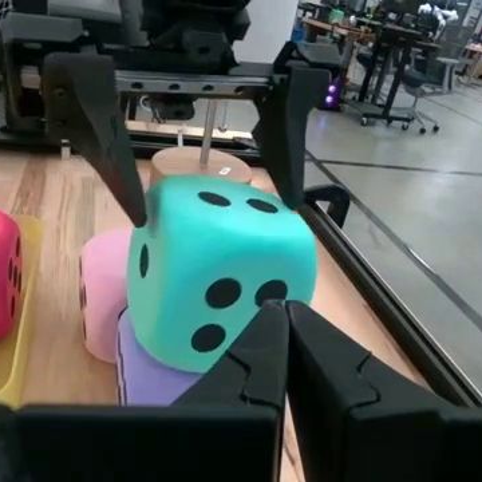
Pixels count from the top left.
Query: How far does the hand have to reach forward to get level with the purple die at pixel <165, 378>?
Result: 3.5 in.
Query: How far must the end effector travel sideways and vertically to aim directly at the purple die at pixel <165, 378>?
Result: Left 2.0 in, then down 3.5 in.
